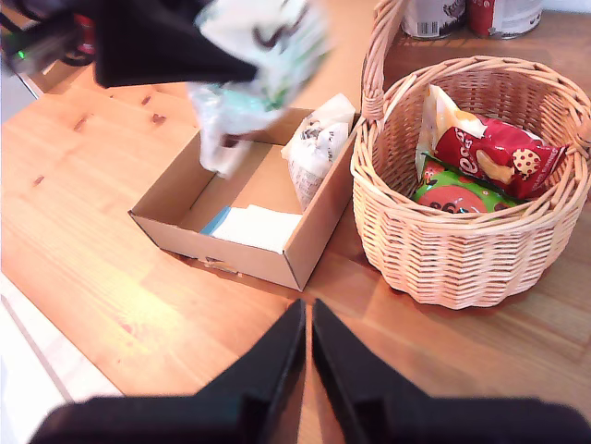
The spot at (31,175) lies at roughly 66.2 centimetres from the camera.
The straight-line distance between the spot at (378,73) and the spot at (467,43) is 35.6 centimetres.
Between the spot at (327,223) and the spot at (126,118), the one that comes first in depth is the spot at (327,223).
